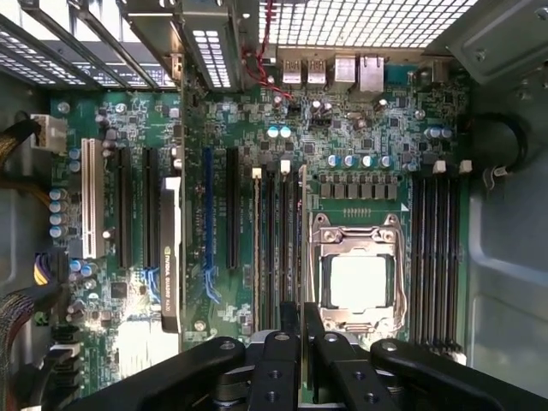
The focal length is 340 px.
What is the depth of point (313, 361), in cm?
10.9
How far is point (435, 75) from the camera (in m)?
0.238
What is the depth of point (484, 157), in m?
0.250
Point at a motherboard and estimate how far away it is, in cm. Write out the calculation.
Pixel: (282, 199)
Edges: (58, 245), (412, 215)
Apparent size = sqrt((412 - 58)^2 + (245 - 215)^2) = 355 px
Real size ≈ 27.2 cm
Distance = focal length * real size / apparent size = 340 * 27.2 / 355 = 26.1 cm
